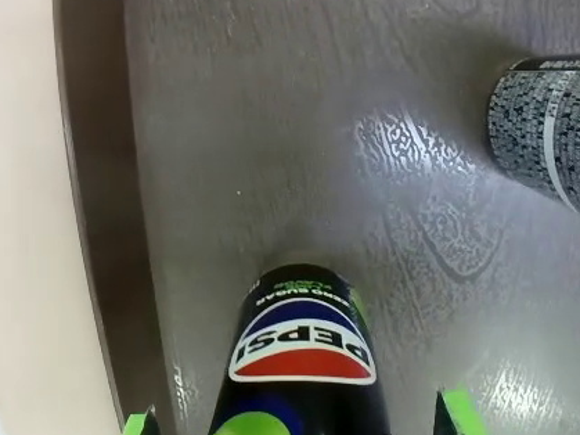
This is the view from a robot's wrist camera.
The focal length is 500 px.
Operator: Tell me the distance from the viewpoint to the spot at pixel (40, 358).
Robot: 0.225 m
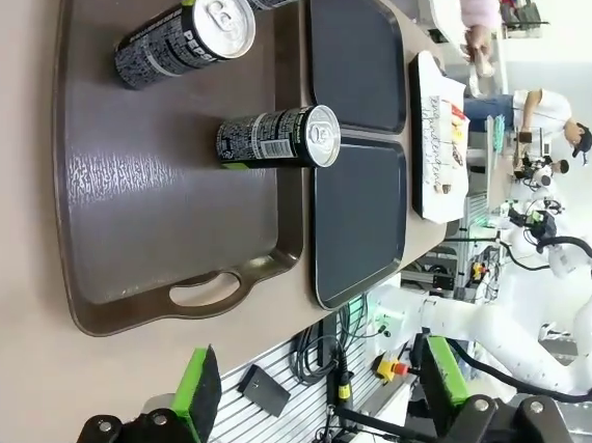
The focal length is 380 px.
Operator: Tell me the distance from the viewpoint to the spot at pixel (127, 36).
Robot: 0.248 m
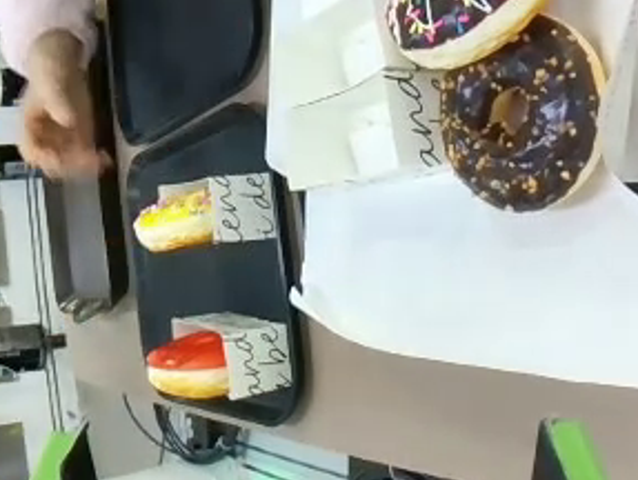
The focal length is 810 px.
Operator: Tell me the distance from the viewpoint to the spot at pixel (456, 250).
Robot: 0.429 m
